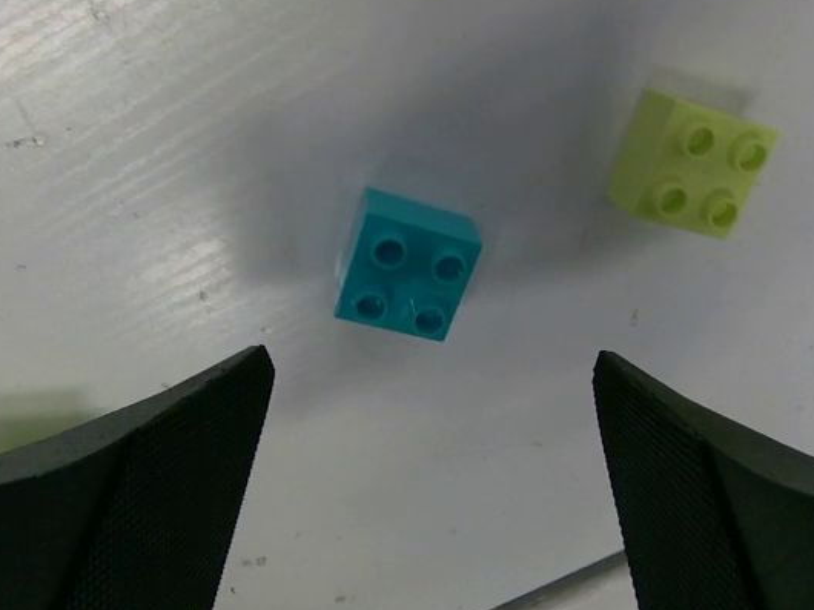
> How far should the end effector advance along its axis to be level with the small cyan studded plastic brick? (Unit: meters) Format: JSON
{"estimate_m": 0.023}
> lateral offset of the small cyan studded plastic brick from the gripper fingers? (Unit: meters) Format: JSON Count right as positive.
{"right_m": -0.006}
